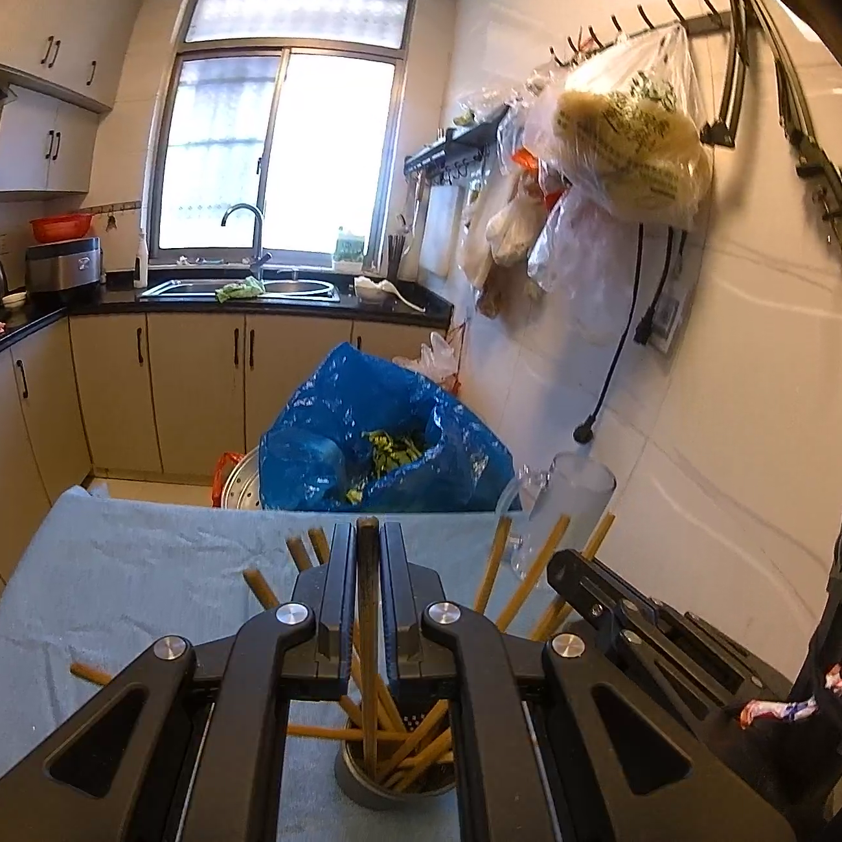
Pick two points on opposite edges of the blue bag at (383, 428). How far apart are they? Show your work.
True span ≈ 40.8 cm
Edge pixels: (272, 426), (489, 430)
Span in pixels = sqrt((489 - 272)^2 + (430 - 426)^2) = 217 px
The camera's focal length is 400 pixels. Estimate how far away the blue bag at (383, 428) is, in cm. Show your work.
Depth = focal length * true span / span in pixels = 400 * 40.8 / 217 = 75.2 cm
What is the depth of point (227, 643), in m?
0.07
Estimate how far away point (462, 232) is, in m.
1.22
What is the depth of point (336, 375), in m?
0.71
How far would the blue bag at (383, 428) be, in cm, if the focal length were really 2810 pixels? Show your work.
Depth = focal length * true span / span in pixels = 2810 * 40.8 / 217 = 528.3 cm
